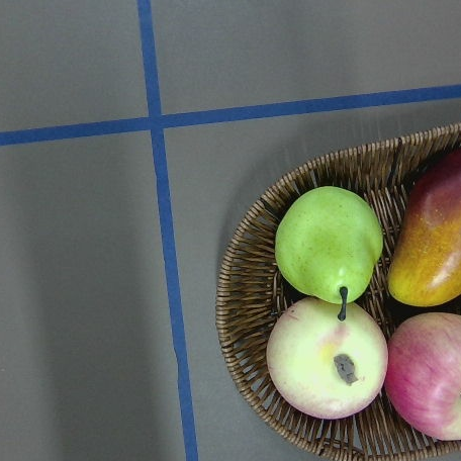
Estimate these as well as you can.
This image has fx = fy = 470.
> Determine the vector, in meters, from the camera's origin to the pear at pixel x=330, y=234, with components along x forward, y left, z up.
(0.291, -0.061, -0.001)
